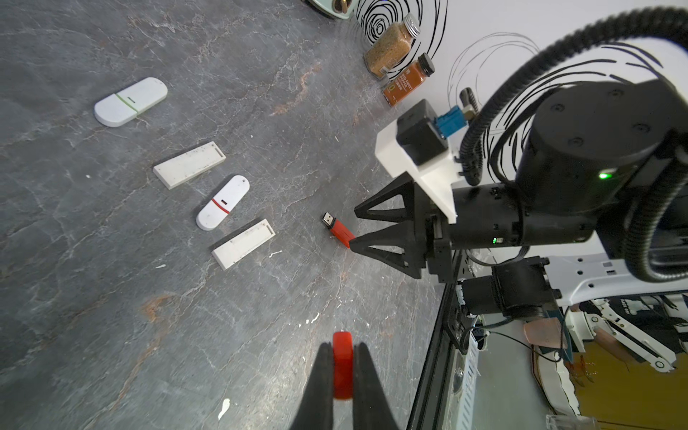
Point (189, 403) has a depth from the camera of 15.9 cm.
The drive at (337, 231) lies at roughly 29.6 cm from the camera.
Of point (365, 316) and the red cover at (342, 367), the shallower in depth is the red cover at (342, 367).
